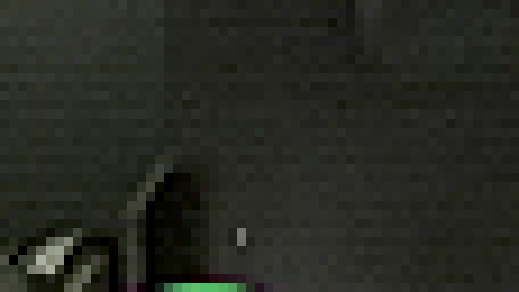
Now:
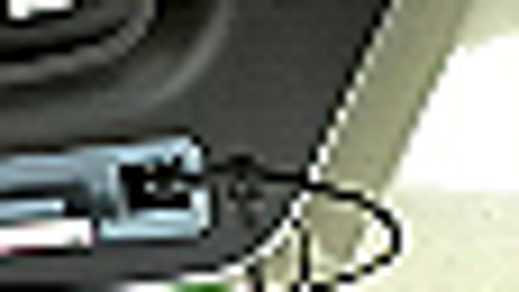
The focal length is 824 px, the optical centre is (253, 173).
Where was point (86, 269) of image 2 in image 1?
out of view
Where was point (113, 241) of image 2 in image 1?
out of view
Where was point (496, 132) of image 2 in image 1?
out of view
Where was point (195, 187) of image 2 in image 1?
out of view
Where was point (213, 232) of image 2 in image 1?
out of view
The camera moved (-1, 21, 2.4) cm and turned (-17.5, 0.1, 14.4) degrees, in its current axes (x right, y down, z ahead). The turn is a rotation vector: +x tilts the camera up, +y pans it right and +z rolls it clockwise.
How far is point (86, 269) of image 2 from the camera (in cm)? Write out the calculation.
Same point in image 1: out of view, so can't triangulate
Estimated depth ≈ 46.6 cm
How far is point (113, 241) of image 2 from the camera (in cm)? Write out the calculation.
Same point in image 1: out of view, so can't triangulate
Estimated depth ≈ 45.8 cm
